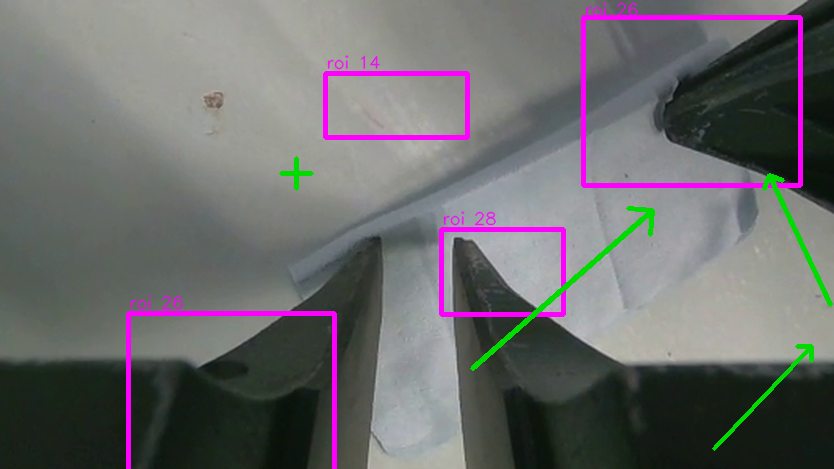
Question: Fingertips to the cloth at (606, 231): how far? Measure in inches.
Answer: 2.5 in

